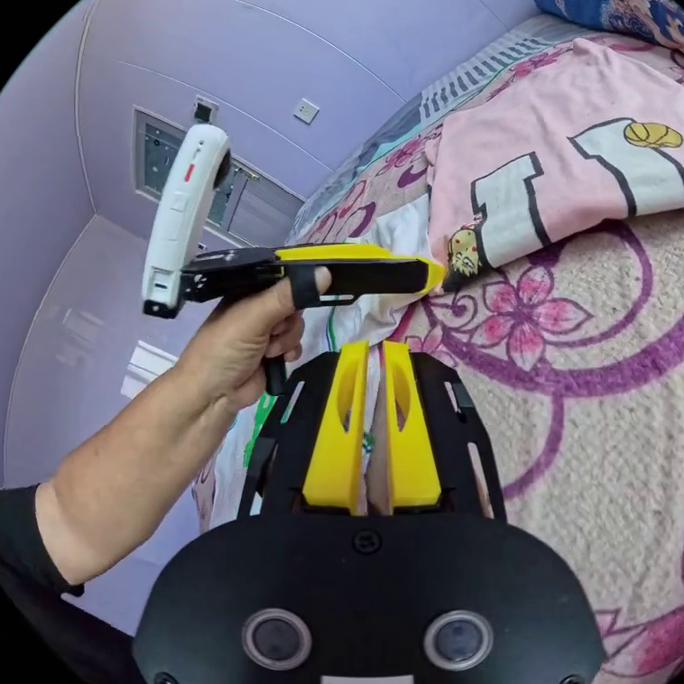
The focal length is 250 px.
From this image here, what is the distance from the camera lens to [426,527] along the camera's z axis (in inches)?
1.76

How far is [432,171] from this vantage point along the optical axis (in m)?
0.232

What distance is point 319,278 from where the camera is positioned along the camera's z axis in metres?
0.134

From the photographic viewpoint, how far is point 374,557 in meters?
0.041

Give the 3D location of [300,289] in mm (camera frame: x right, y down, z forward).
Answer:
(-22, -28, 135)

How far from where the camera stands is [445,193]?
0.649 ft

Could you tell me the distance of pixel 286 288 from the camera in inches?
5.29

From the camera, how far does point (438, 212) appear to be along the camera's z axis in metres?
0.193

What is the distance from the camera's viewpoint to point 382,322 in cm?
19.1

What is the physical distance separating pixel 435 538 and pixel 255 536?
0.129 ft

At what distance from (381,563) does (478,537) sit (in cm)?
2.2

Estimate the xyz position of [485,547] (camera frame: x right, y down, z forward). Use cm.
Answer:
(2.9, 4.4, 3.8)

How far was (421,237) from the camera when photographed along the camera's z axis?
7.77 inches

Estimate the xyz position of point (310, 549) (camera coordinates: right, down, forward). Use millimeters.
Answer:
(-8, 43, 43)
